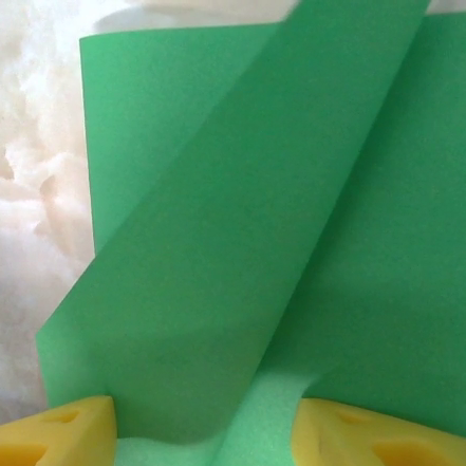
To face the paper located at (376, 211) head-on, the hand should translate 0.03 m right and 0.05 m up.
